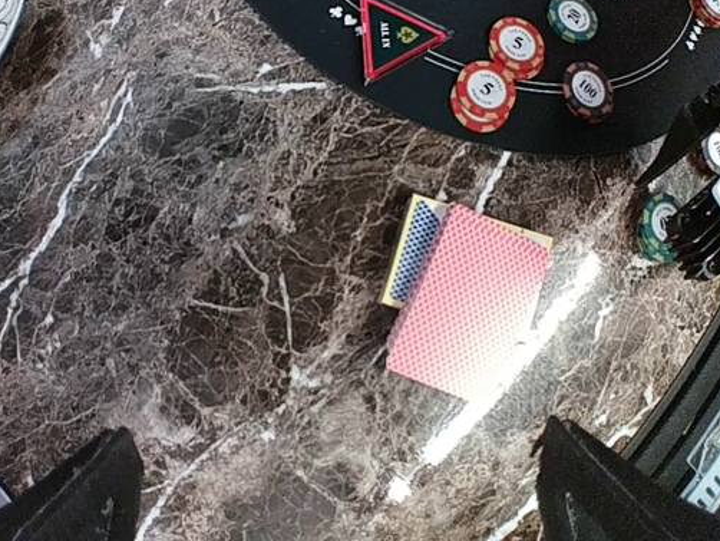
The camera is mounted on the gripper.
need to line the fingers up with the red-rimmed triangle marker, which way, left or right?
Answer: right
need to line the fingers up with the yellow-edged box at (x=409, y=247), which way, left or right?
Answer: right
need to line the fingers up with the smaller green chip, which way, left or right?
Answer: right
need to line the fingers up with the red-backed cards, which way, left or right?
Answer: right
Still short of the smaller green chip after the jaws advance 0.17m straight ahead? (yes/no)
Answer: Yes.
If we only count the gripper's forward direction, how far is the yellow-edged box from the fingertips in metres? Just the number.
Answer: 0.175
